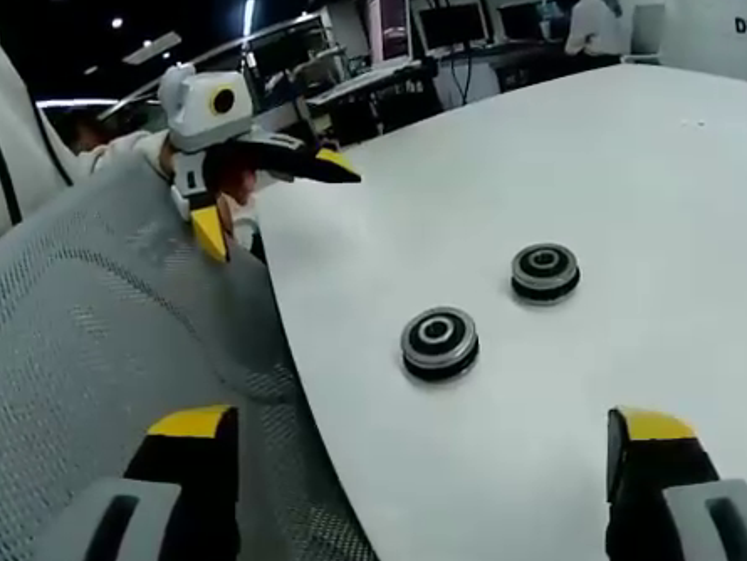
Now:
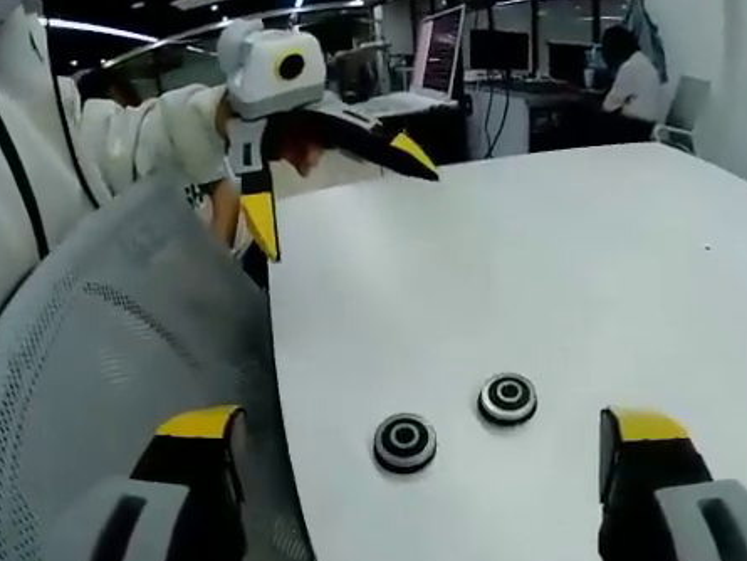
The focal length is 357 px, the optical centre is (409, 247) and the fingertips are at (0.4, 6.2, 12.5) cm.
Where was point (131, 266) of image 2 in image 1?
[114, 235]
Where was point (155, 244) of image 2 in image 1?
[137, 217]
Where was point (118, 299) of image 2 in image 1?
[103, 265]
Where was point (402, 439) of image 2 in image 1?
[433, 334]
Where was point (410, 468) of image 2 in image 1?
[450, 369]
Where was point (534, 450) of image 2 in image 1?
[580, 323]
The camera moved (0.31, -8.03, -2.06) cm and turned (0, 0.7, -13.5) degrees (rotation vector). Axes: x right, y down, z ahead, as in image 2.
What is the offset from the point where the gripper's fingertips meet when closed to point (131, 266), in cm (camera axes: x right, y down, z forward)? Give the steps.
Same point in image 1: (114, 235)
Lens distortion: too large to triangulate
Depth: about 21.7 cm
Right of the camera: about -21.8 cm
Down from the camera: about 1.5 cm
From the fingertips = (right, down, depth) - fingertips = (-21.8, 1.5, 21.7) - (0.4, 6.2, 12.5) = (-22.2, -4.7, 9.2) cm
Would the fingertips close on that exact spot? no
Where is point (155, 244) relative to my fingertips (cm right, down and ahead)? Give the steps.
Same point in image 1: (137, 217)
Lens distortion: too large to triangulate
Depth: about 25.4 cm
Right of the camera: about -22.2 cm
Down from the camera: about -0.2 cm
From the fingertips = (right, down, depth) - fingertips = (-22.2, -0.2, 25.4) - (0.4, 6.2, 12.5) = (-22.6, -6.4, 12.9) cm
Would the fingertips close on that exact spot? no
